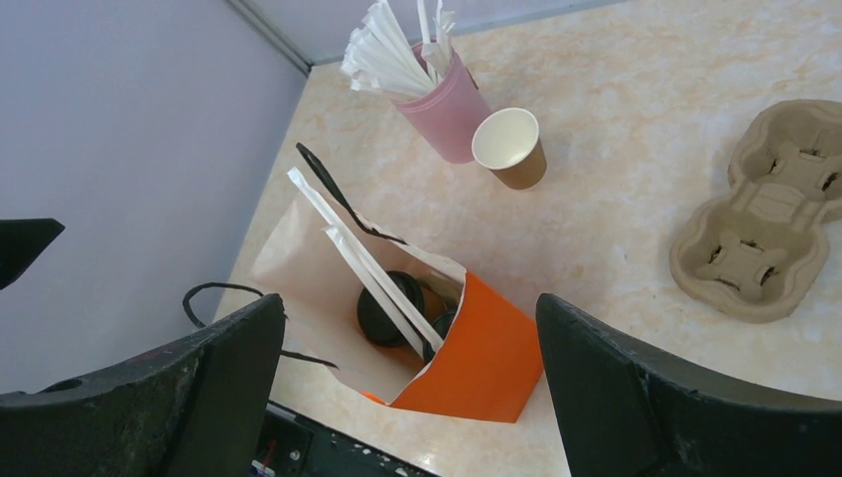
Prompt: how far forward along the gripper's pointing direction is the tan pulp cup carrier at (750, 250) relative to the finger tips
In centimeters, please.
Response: That'd be 18.0 centimeters.

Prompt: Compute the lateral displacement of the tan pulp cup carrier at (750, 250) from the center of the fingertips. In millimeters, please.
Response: Just about 326 millimeters to the right.

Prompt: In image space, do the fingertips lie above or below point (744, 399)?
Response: The fingertips appear above point (744, 399) in the photo.

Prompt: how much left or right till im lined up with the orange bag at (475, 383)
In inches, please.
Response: 2.0 inches to the right or so.

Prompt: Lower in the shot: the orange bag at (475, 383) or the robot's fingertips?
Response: In the shot, the orange bag at (475, 383) appears lower than the robot's fingertips.

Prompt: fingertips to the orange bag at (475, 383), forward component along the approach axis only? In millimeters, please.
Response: I'd say 65 millimeters.

